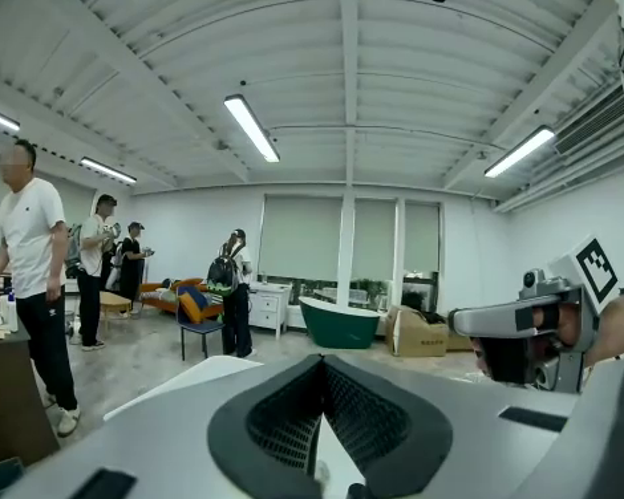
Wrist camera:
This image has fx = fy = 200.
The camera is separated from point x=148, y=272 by 4.00 metres.
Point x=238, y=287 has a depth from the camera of 2.16 metres.
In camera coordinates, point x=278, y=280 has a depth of 3.68 metres.
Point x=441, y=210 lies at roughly 3.28 metres from the camera.
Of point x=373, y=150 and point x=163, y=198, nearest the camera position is point x=373, y=150.
